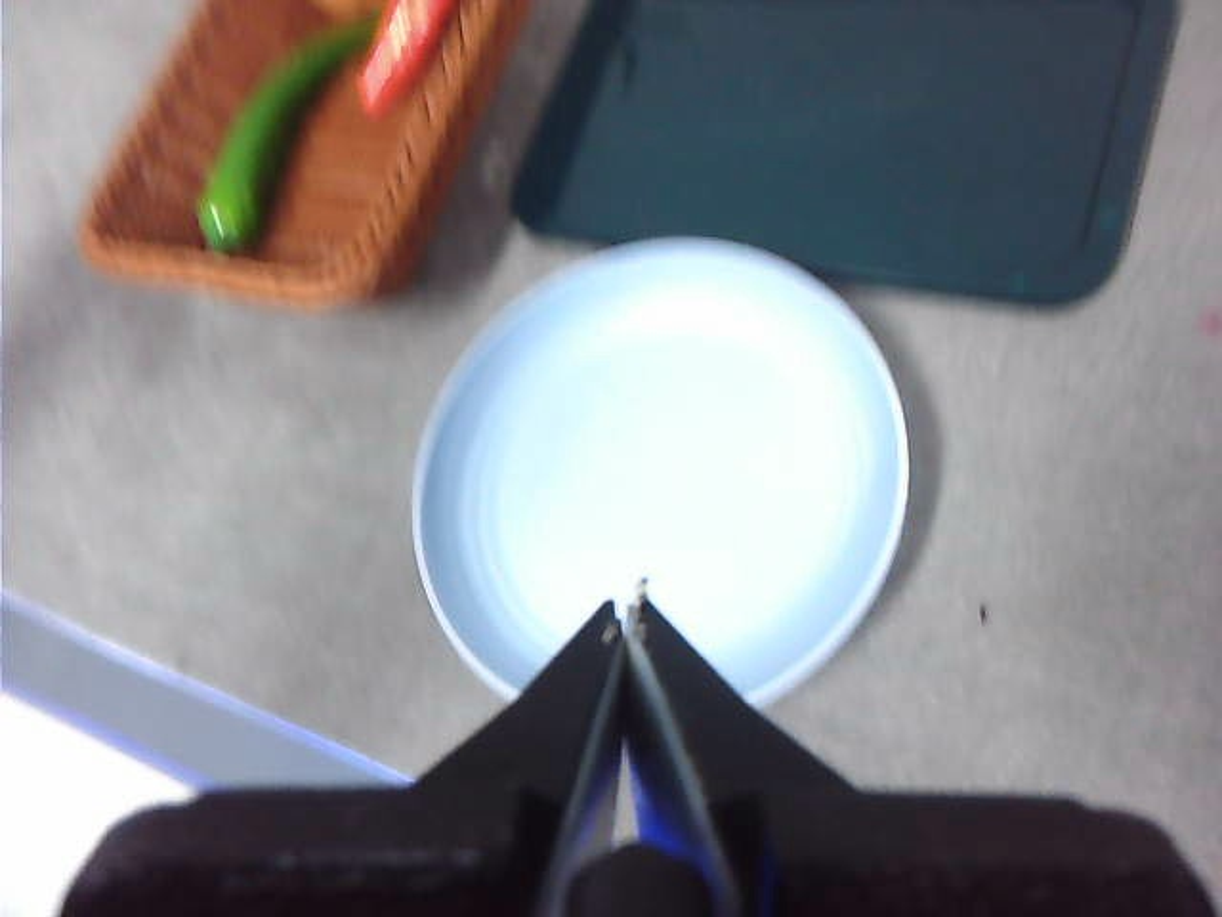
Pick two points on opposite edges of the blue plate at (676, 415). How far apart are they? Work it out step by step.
Real span ≈ 20.2 cm
Opposite edges: (419, 463), (906, 475)
Apparent span = √((906 - 419)² + (475 - 463)²) = 487 px
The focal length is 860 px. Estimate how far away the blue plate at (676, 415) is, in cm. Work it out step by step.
Distance from the camera = focal length × real span / apparent span = 860 × 20.2 / 487 = 35.7 cm
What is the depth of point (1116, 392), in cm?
31.1
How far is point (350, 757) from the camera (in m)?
0.364
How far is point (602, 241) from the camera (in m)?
0.398
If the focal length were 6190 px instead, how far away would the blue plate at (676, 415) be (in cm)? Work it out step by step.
Distance from the camera = focal length × real span / apparent span = 6190 × 20.2 / 487 = 256.8 cm
